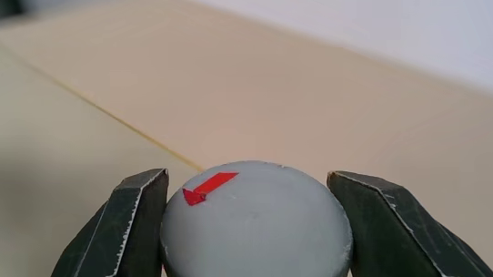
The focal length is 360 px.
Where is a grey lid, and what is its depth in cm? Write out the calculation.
Pixel: (257, 254)
Edges: (162, 246), (351, 246)
Size in the image = 351 - 162 = 189 px
Real size ≈ 4.3 cm
Distance from the camera = focal length * real size / size in the image = 360 * 4.3 / 189 = 8.2 cm
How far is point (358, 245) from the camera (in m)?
0.08
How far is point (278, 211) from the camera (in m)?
0.09
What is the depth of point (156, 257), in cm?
8.1
